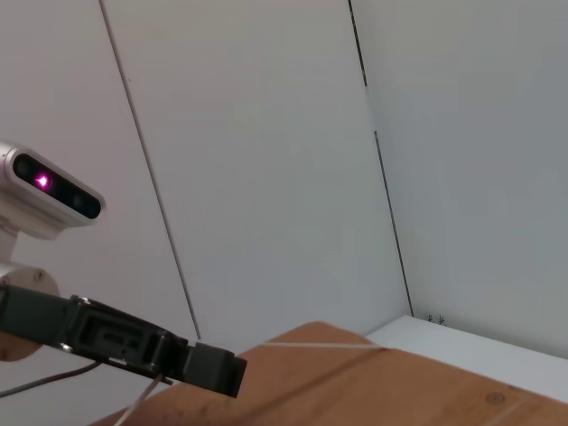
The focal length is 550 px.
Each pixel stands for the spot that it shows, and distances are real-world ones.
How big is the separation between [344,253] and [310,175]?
0.166m

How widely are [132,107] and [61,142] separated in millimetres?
110

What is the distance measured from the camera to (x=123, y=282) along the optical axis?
806 mm

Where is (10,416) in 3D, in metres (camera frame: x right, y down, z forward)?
(-0.363, 0.270, 0.735)

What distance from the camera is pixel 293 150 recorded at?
3.109ft

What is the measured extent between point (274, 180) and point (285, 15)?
27.6 cm

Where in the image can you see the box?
[386,393]

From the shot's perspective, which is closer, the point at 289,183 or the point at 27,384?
the point at 27,384

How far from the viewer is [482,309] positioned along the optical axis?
37.32 inches

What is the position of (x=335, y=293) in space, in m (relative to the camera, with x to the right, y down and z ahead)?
(0.096, 0.151, 1.017)

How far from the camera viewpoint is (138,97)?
80.2 centimetres

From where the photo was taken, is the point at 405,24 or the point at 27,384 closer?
the point at 27,384

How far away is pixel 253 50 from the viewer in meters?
0.893

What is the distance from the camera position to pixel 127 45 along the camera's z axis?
0.789m

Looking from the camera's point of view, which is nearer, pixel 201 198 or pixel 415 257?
pixel 201 198

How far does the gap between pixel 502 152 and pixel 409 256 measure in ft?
1.028

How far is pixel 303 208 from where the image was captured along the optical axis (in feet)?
3.170

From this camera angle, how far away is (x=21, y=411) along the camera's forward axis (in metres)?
0.741
